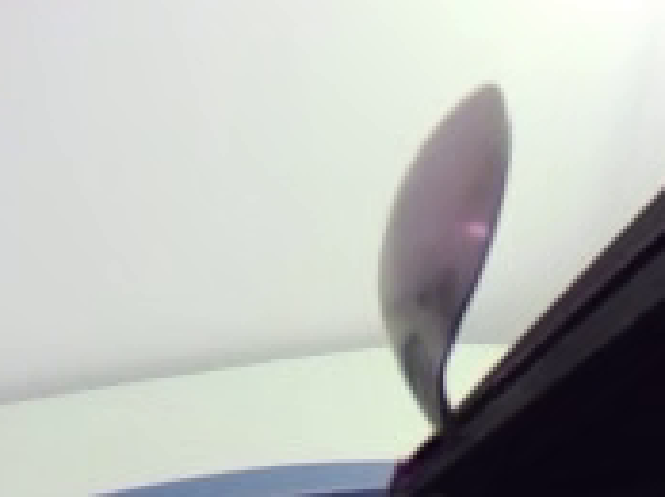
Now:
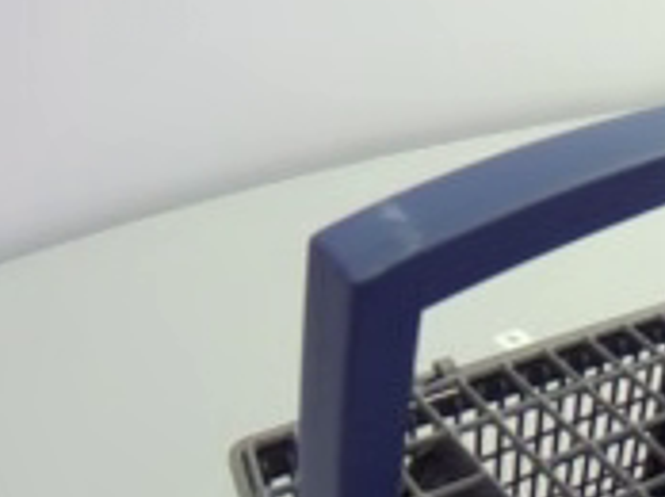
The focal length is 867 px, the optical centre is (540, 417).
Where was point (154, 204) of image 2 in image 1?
out of view
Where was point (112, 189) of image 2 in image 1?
out of view
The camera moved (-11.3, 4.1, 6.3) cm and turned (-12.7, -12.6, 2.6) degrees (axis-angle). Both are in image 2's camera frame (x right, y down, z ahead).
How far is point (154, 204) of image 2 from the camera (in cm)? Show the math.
Match in image 1: out of view, so can't triangulate
Estimated depth ~ 57.7 cm
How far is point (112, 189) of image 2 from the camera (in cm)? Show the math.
Match in image 1: out of view, so can't triangulate
Estimated depth ~ 54.8 cm
